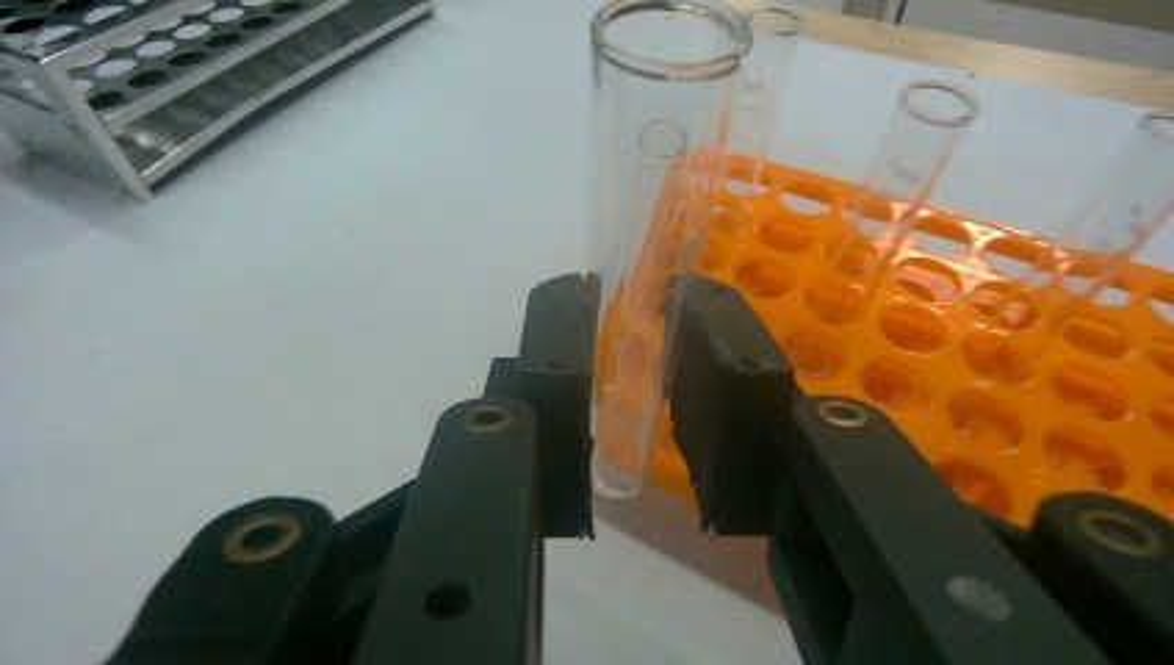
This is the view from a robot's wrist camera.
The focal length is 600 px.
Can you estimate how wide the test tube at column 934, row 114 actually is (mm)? My estimate is 15 millimeters.
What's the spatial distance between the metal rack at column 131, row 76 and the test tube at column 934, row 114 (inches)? Roughly 13.3 inches.
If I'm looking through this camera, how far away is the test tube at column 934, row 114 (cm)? The depth is 12.5 centimeters.
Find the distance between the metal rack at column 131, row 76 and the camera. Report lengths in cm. Estimated at 28.3 centimeters.
